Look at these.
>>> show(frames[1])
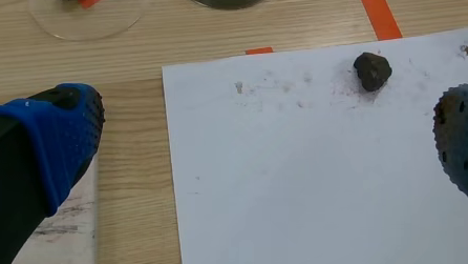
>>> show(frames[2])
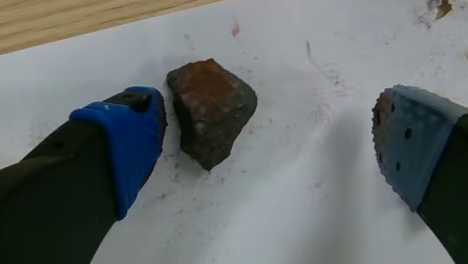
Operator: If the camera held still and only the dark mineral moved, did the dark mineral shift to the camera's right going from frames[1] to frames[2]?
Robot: no
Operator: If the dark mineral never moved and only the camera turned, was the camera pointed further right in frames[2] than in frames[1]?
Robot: yes
